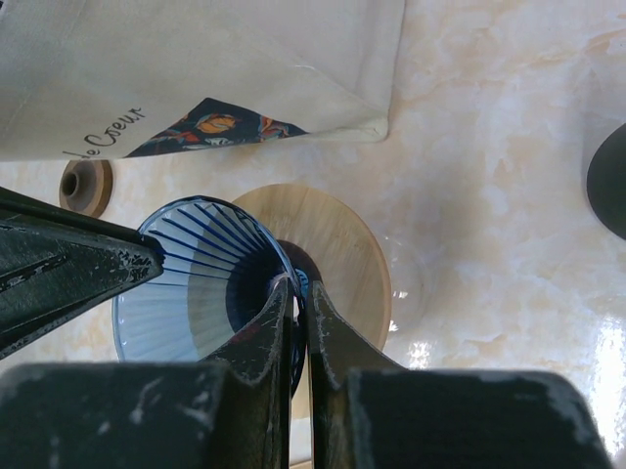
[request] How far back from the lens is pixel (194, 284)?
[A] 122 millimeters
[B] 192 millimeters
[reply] [B] 192 millimeters
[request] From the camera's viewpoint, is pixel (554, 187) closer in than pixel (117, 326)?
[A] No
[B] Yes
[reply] [A] No
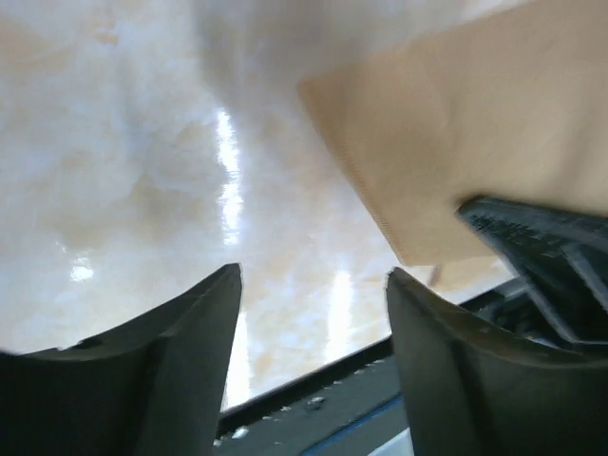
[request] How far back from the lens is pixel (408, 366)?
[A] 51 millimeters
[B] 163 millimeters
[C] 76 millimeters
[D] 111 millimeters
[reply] [D] 111 millimeters
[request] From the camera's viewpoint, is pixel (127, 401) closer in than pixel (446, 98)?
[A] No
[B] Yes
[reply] [B] Yes
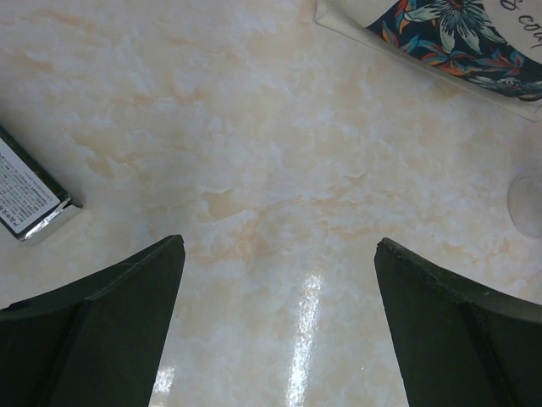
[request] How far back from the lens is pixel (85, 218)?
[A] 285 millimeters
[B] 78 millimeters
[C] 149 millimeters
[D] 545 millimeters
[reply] [A] 285 millimeters
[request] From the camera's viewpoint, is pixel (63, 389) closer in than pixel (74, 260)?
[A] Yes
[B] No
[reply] [A] Yes
